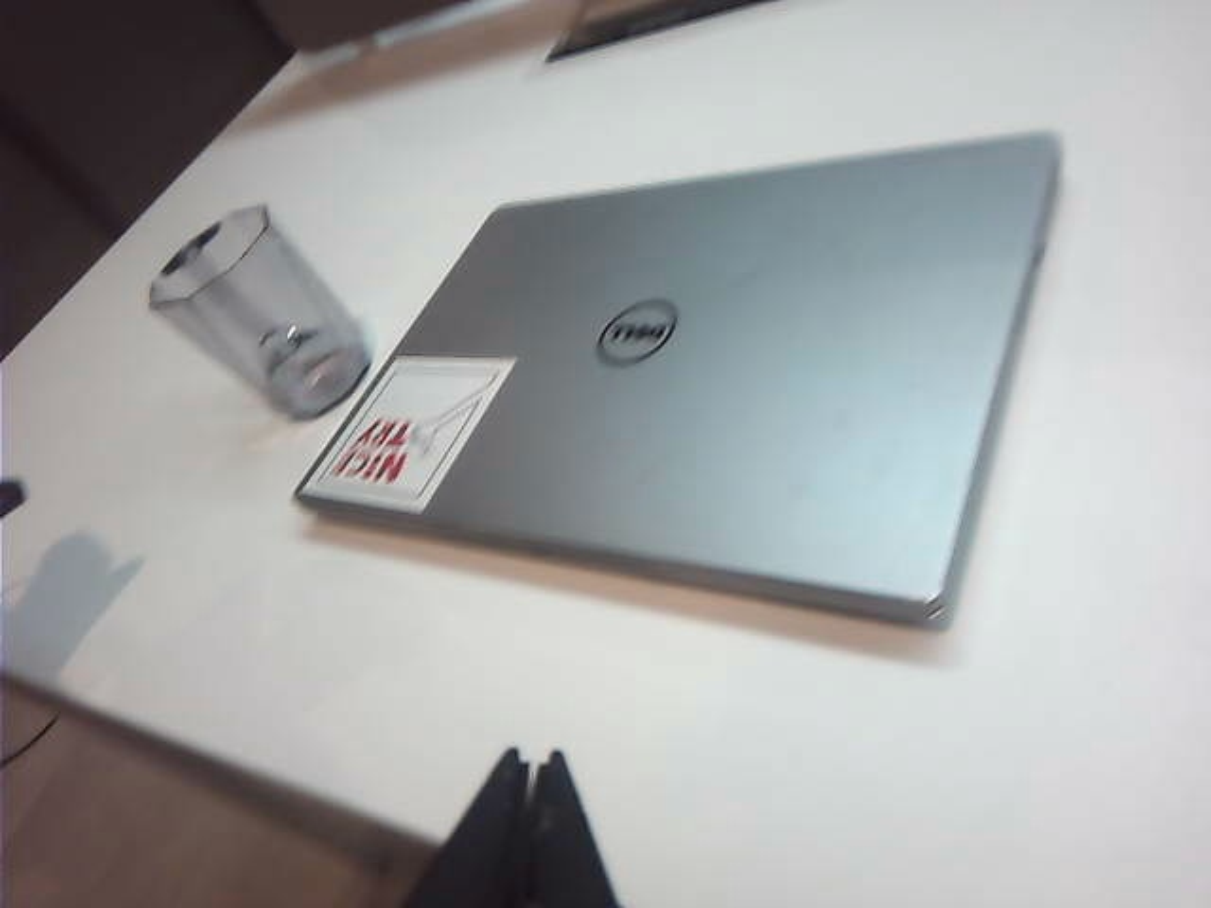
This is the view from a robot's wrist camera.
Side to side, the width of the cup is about three inches.
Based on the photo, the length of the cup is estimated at five inches.
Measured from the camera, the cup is eighteen inches away.
